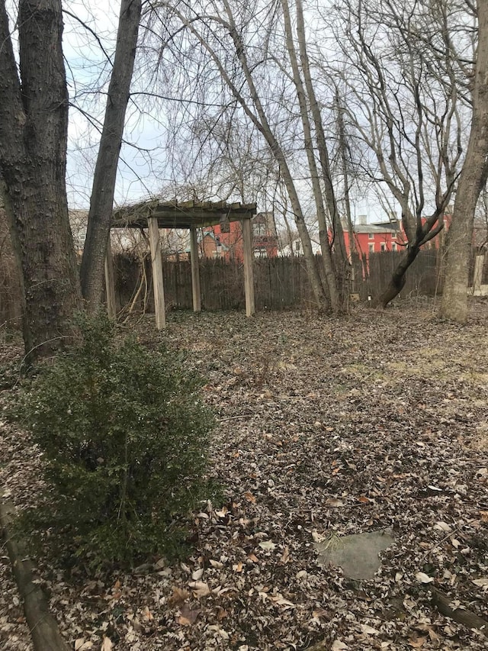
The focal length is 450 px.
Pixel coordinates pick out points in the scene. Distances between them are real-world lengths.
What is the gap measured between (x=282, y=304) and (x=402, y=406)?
30.9 ft

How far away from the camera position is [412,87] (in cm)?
878

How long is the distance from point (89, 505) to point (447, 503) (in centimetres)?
188

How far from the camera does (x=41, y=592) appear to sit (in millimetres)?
1883

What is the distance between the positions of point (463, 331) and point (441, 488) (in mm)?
5628

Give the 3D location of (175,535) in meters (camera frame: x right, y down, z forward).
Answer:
(-0.30, 0.93, 2.01)

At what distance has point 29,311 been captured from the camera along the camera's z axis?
172 inches

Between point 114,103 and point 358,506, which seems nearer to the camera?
point 358,506

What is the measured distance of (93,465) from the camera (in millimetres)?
2006

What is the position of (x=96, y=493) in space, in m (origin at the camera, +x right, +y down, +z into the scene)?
(-0.61, 0.69, 1.87)

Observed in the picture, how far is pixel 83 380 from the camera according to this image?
1.95 metres

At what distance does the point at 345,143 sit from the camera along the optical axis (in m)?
9.12

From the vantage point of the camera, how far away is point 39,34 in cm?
421

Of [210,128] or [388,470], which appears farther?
[210,128]

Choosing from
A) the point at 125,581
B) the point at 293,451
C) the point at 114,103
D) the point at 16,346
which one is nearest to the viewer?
the point at 125,581

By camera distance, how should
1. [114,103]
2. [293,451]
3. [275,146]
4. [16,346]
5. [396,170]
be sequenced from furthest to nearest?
1. [396,170]
2. [275,146]
3. [16,346]
4. [114,103]
5. [293,451]

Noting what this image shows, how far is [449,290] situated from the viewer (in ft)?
27.7

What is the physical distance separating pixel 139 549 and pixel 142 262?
8.78 metres

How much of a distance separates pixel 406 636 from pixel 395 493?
1001 mm

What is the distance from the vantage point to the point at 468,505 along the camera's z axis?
2455 millimetres

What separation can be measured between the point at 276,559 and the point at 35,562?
3.64 feet

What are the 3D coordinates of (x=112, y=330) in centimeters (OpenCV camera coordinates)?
(-65, 2, 223)

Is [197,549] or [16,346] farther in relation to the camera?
[16,346]
